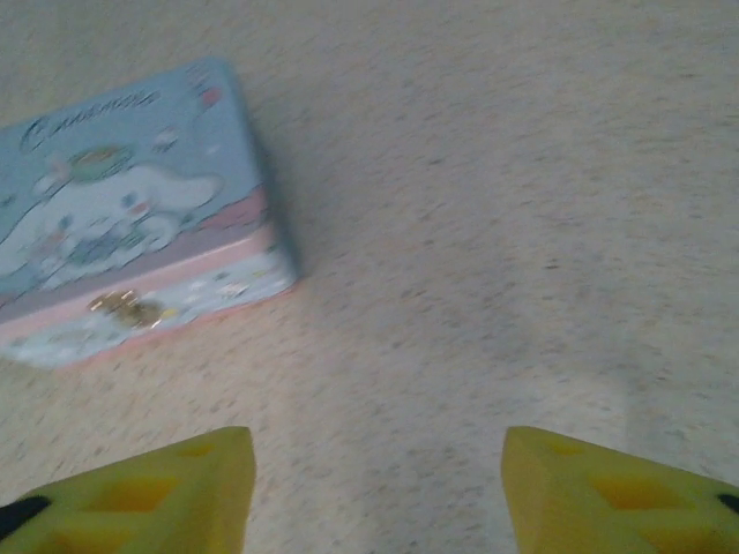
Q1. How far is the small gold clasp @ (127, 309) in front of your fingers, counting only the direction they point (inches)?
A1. 5.2 in

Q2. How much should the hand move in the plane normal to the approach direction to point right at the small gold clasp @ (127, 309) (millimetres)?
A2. 127 mm left, 43 mm down

